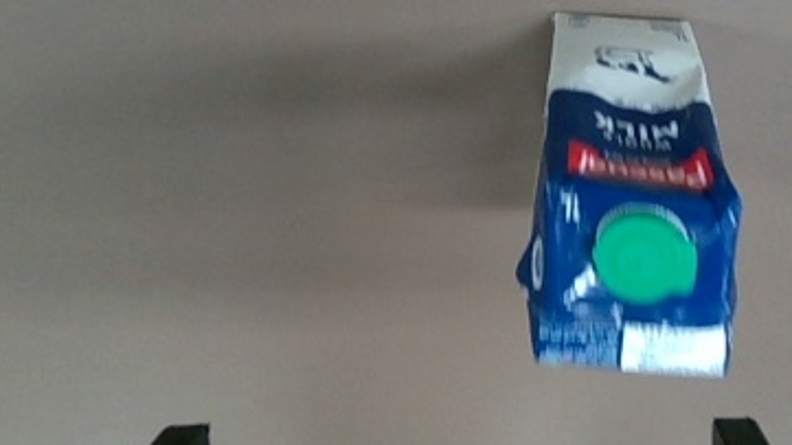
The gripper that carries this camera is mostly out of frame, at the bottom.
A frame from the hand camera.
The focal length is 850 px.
Is the pointing axis of your fingers within 1 inch of the blue milk carton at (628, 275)? Answer in JSON.
=> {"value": false}
Tell me whether the jaws would still fall short of the blue milk carton once pushed 7 inches along their axis. Answer in JSON.
=> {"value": false}
